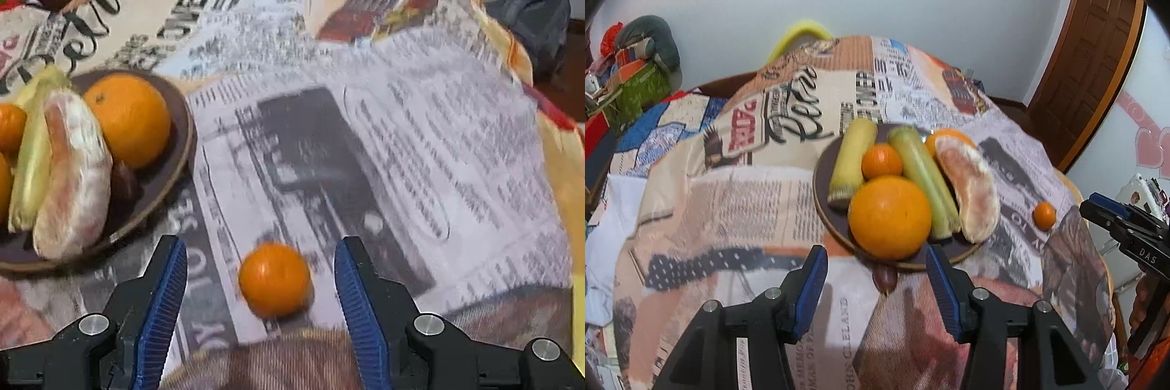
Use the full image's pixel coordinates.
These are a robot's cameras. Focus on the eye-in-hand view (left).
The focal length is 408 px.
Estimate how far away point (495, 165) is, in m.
0.246
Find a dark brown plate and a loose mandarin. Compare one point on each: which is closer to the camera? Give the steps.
Dark brown plate: at (178, 168), depth ~ 24.4 cm
Loose mandarin: at (274, 280), depth ~ 17.4 cm
Comparison: 17.4 < 24.4
Closer to the camera: loose mandarin
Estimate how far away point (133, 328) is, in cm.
7.6
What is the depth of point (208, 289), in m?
0.196
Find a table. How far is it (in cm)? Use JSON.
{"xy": [401, 142], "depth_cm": 26.5}
